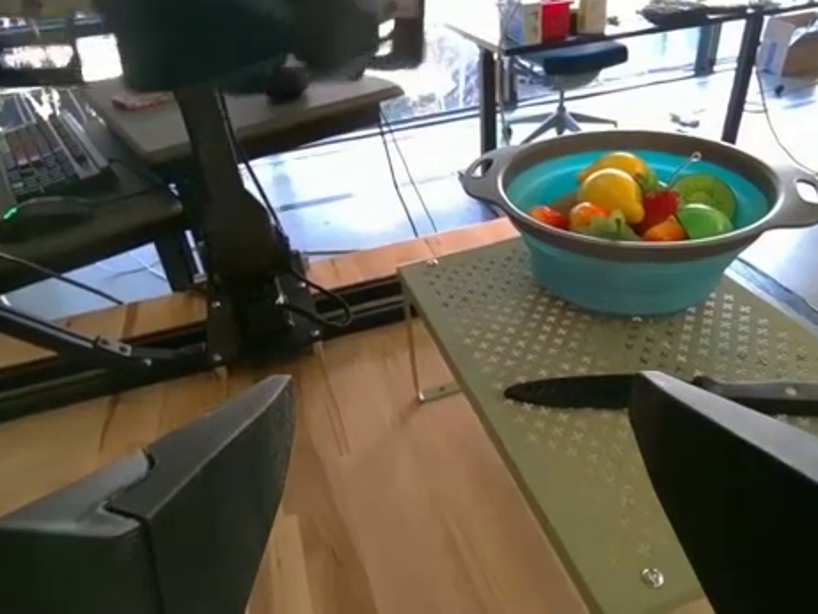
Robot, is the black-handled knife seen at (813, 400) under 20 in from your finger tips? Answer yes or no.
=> yes
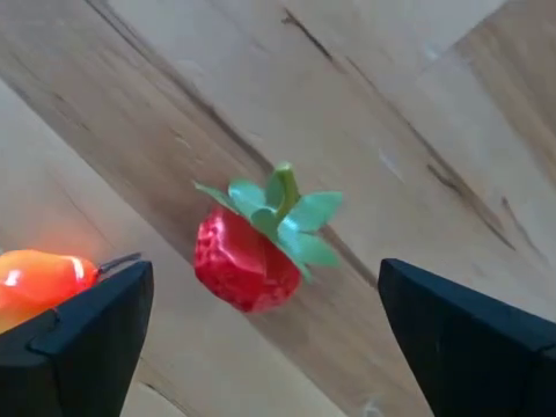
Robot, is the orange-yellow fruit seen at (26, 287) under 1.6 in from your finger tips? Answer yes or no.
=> no
